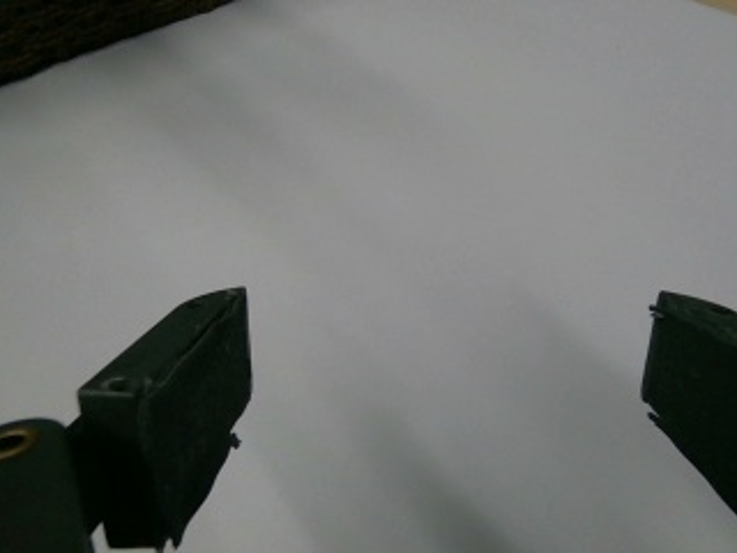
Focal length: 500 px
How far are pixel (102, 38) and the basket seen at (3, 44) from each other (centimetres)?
About 5.6 centimeters.
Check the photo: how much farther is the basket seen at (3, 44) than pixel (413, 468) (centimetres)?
About 15.7 centimeters.
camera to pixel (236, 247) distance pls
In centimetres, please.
About 23.1 centimeters.
